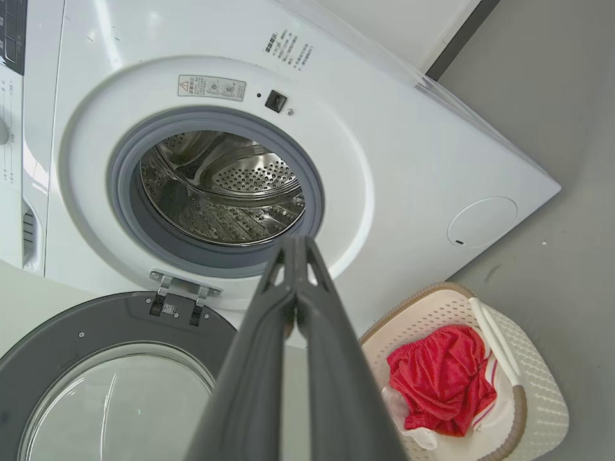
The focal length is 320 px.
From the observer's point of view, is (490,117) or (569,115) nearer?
(569,115)

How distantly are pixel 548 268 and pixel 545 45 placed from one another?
0.484 metres

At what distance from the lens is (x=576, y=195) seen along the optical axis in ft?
1.706

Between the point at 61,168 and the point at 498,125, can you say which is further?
the point at 498,125

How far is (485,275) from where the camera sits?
613mm

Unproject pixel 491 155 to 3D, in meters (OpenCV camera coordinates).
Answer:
(0.260, -0.107, 0.460)

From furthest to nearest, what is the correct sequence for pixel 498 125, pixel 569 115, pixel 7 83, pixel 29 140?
pixel 498 125
pixel 569 115
pixel 29 140
pixel 7 83

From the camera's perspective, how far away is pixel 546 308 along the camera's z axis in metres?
0.504

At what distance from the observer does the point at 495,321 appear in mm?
418

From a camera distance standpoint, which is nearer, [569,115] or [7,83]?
[7,83]

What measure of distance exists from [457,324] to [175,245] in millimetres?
540

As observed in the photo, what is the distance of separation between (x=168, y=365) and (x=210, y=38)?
1.661 ft

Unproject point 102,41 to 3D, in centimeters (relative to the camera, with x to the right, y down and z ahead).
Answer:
(-22.7, -21.1, 33.1)

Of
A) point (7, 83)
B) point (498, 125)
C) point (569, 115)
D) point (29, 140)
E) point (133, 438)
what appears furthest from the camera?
point (498, 125)

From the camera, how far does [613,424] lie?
38.8 centimetres

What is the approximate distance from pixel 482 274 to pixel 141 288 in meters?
0.663

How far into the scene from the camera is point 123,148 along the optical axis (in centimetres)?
43.2

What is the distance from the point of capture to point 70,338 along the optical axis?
0.489 metres

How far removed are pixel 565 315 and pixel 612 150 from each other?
265 mm

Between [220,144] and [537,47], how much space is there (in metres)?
0.760

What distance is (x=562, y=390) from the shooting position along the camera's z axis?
0.448m

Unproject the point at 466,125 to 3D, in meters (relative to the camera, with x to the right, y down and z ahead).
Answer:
(0.209, -0.139, 0.426)

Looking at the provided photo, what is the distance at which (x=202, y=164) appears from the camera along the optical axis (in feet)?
2.862
